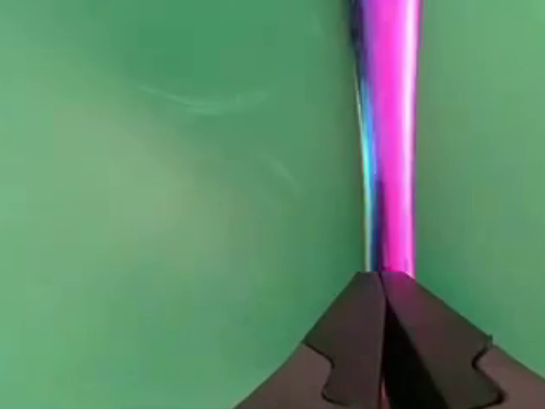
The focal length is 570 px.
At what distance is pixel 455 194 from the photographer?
108 millimetres

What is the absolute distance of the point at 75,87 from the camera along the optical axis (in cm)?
12.2

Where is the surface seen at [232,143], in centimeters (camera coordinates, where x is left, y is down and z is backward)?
(0.8, -1.2, -11.6)

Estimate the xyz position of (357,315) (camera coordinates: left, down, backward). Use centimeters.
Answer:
(-1.3, 1.6, -8.1)

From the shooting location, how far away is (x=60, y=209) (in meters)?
0.121

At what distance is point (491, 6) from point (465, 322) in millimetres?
67

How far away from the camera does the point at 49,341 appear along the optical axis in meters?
0.120

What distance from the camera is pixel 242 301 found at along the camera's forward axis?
0.114 m

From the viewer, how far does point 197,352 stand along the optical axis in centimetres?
11.5

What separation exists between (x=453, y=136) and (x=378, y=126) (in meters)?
0.015

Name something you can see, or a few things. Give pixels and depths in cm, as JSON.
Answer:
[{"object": "thin knife", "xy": [389, 91], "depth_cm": 10.9}]

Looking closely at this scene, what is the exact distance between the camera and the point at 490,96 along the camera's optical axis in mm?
108

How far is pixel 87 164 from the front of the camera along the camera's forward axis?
0.395ft
